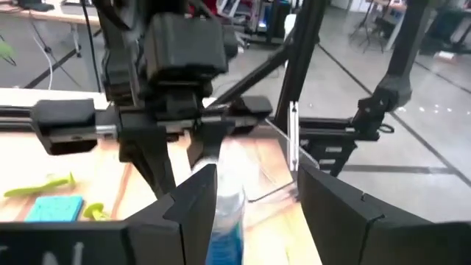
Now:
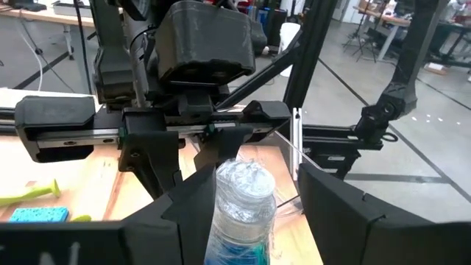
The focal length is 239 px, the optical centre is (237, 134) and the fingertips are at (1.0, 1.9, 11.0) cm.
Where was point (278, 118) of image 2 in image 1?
[260, 111]
